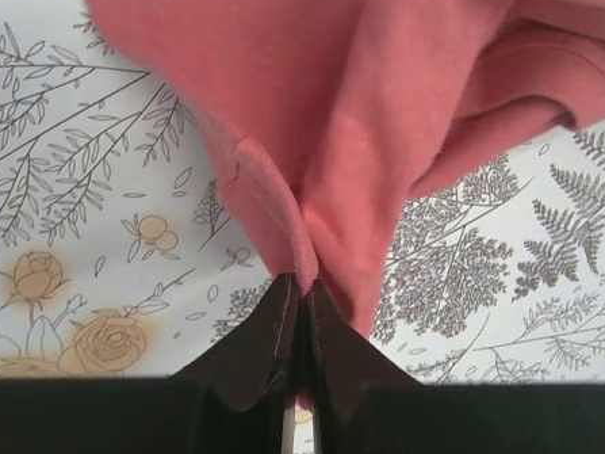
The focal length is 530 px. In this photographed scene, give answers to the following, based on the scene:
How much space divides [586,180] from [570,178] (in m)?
0.010

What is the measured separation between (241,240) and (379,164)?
0.063 metres

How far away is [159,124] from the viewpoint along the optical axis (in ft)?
0.603

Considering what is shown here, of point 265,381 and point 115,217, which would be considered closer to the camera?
point 265,381

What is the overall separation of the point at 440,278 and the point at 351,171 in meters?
0.093

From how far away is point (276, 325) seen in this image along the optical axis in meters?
0.103

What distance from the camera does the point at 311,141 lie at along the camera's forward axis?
0.194 meters

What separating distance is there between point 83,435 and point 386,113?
159 mm

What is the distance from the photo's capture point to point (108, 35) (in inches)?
6.56

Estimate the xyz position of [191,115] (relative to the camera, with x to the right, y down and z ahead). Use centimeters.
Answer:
(-3.9, -3.9, 18.5)

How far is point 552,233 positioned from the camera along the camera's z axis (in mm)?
258

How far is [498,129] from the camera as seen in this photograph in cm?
20.3

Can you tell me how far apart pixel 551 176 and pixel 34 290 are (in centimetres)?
22.4

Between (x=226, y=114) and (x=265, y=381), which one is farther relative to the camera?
(x=226, y=114)

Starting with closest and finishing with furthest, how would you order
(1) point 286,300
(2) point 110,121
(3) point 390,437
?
(3) point 390,437, (1) point 286,300, (2) point 110,121

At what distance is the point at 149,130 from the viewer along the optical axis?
184mm

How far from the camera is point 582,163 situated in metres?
0.247

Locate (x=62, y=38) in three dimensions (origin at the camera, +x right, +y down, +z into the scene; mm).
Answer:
(-75, -59, 165)

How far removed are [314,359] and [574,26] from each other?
16.6 cm

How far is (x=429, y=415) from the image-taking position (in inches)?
1.27

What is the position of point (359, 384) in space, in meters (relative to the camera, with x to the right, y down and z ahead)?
(0.008, 0.022, 0.076)

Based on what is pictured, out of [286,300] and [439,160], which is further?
[439,160]

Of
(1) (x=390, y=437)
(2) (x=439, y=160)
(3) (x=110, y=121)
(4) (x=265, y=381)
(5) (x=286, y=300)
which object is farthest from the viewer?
(2) (x=439, y=160)
